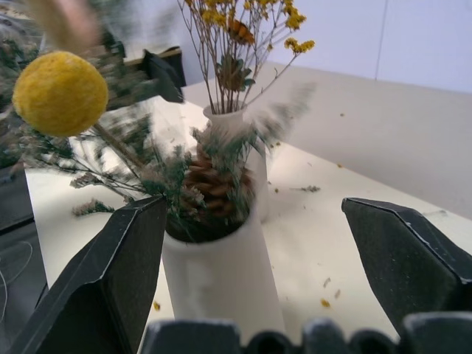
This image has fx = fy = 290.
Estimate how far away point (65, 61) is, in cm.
11.2
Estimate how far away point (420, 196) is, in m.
0.357
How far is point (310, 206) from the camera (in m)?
0.363
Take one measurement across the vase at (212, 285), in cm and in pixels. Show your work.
True size ~ 6.2 cm
Edges: (170, 296), (271, 272)
Size in pixels = sqrt((271 - 170)**2 + (296 - 272)**2) = 104 px
